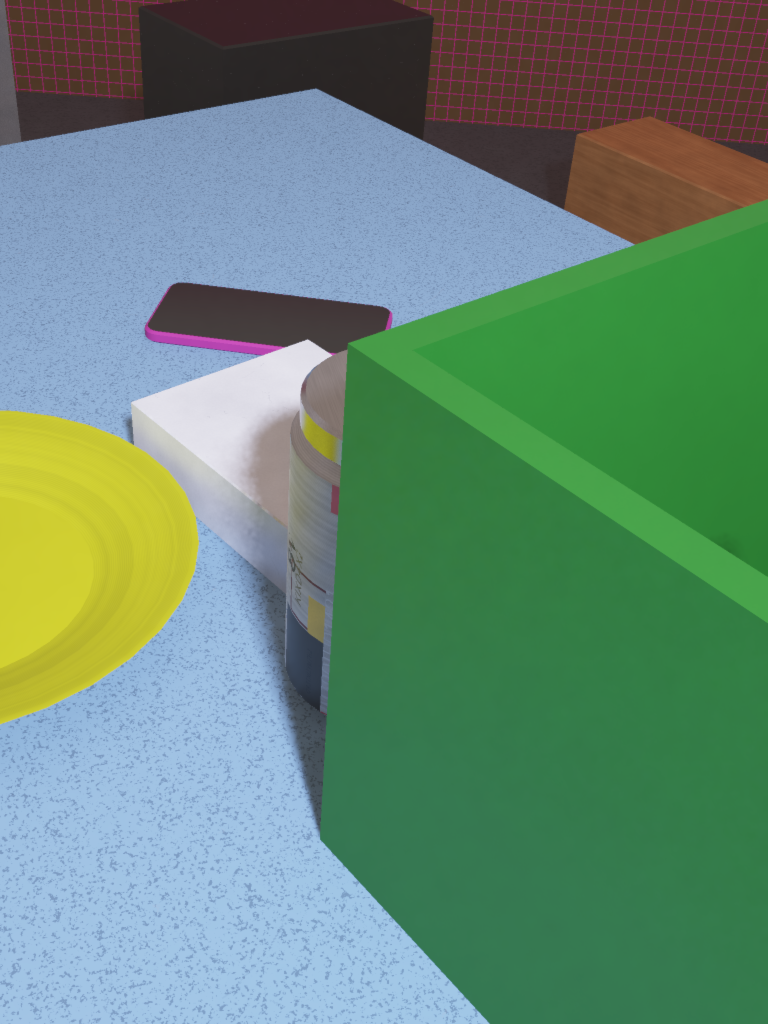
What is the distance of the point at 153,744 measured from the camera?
1.615ft

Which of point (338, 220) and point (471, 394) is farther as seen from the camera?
point (338, 220)

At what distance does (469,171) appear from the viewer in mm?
1035

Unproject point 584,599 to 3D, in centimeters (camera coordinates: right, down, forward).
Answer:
(4.9, 2.1, 28.8)

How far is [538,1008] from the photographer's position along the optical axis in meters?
0.374

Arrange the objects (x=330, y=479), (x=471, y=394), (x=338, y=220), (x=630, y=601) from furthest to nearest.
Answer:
(x=338, y=220) → (x=330, y=479) → (x=471, y=394) → (x=630, y=601)

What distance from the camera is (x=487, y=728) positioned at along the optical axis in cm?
34.1

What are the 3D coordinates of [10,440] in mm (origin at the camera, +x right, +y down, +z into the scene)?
(-200, -38, 631)

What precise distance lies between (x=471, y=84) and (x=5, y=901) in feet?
11.834

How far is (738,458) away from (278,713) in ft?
0.742

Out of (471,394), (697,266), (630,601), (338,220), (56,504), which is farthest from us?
(338,220)

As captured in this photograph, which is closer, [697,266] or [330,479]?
[697,266]

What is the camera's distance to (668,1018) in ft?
1.055

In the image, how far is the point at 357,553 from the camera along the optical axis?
363 mm

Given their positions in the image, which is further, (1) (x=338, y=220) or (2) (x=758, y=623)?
(1) (x=338, y=220)

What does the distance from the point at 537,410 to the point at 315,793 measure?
0.192m

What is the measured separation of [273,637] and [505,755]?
0.746 feet

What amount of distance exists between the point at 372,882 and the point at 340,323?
0.432m

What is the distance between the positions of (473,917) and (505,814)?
0.188ft

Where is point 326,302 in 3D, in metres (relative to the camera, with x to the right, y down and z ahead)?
(-0.039, -0.143, 0.801)

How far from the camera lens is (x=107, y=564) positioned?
22.52 inches

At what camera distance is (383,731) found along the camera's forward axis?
0.390 m

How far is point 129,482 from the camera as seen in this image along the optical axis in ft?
1.994
